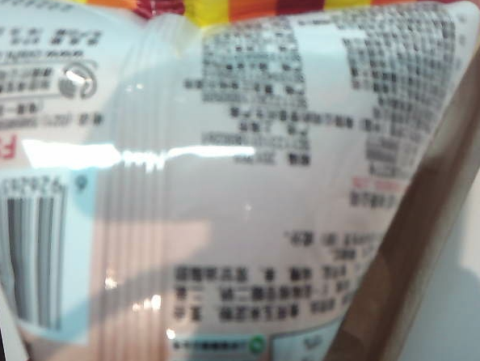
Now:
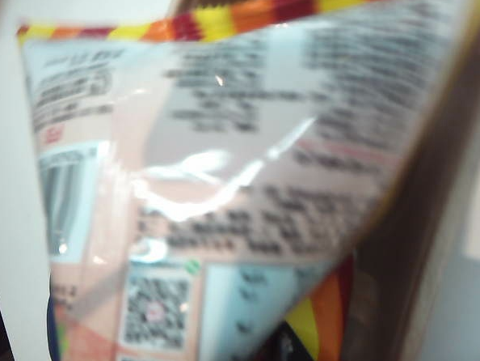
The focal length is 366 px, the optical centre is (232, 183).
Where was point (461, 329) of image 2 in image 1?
out of view
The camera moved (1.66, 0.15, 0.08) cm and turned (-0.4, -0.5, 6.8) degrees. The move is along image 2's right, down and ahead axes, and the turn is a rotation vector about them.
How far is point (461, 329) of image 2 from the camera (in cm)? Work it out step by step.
Same point in image 1: out of view, so can't triangulate
Depth ≈ 14.4 cm
